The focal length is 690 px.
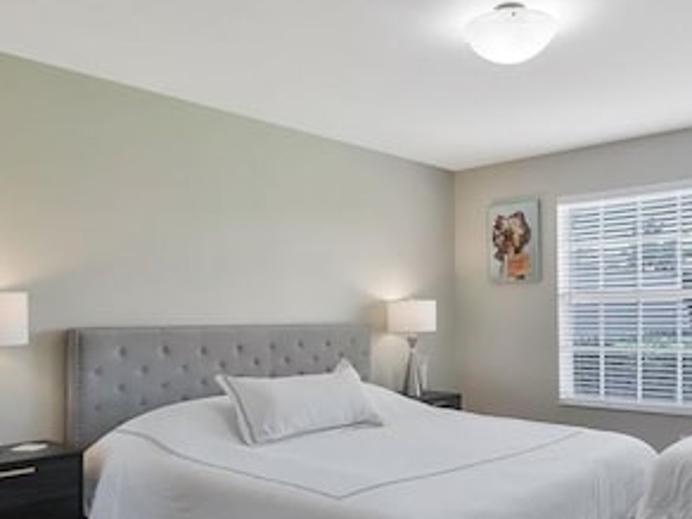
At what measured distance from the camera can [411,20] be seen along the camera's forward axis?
2.89 m

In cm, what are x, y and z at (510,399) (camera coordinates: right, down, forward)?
(131, 110, 526)

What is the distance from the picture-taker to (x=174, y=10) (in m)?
2.91

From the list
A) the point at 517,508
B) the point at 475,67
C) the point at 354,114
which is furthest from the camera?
the point at 354,114

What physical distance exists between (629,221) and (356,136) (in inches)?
78.0

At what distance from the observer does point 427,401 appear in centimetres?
475

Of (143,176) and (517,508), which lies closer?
(517,508)

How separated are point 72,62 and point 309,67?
1128 millimetres

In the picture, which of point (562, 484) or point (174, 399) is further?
point (174, 399)

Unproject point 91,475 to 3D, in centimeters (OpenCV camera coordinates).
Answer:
(-115, 100, 323)

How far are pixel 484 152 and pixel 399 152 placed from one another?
0.63 metres

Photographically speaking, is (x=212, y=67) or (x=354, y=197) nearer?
(x=212, y=67)

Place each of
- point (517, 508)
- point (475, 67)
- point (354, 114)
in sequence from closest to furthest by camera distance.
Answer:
1. point (517, 508)
2. point (475, 67)
3. point (354, 114)

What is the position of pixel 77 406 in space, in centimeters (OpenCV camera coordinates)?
(-127, 72, 342)

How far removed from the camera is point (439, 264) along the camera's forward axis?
559cm

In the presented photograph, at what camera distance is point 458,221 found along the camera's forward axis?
5.74m

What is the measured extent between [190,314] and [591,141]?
114 inches

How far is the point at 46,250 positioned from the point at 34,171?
1.22 ft

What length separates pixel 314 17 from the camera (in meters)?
2.92

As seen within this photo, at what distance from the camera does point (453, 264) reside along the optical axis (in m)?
5.72

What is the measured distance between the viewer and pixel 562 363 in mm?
4974

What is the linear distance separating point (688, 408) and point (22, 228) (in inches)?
157

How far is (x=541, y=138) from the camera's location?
4.69 metres
